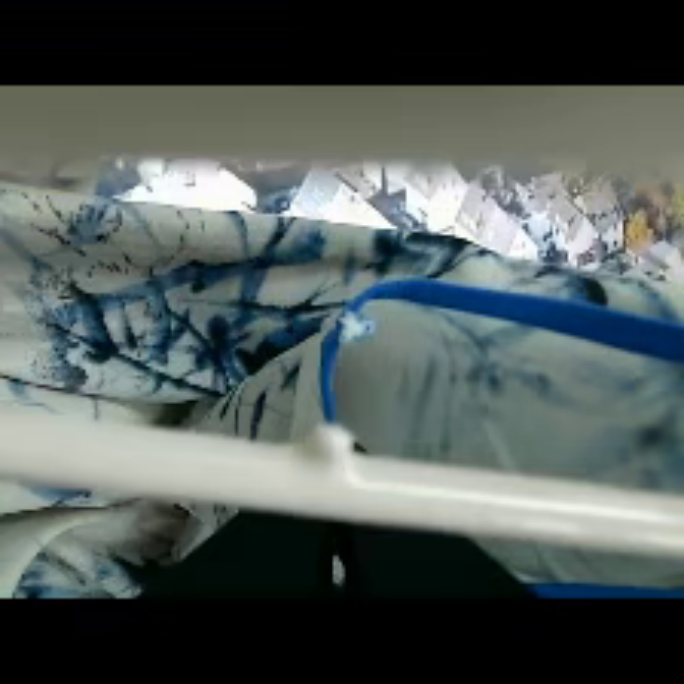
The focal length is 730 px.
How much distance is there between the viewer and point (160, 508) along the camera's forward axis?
0.257 metres

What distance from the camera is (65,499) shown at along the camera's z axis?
8.68 inches

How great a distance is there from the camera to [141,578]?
24.8 centimetres

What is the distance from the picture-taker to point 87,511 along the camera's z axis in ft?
0.767

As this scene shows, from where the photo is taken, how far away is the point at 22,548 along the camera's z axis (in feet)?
0.710

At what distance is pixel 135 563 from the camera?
0.819 ft

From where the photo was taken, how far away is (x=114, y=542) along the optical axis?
0.247 m
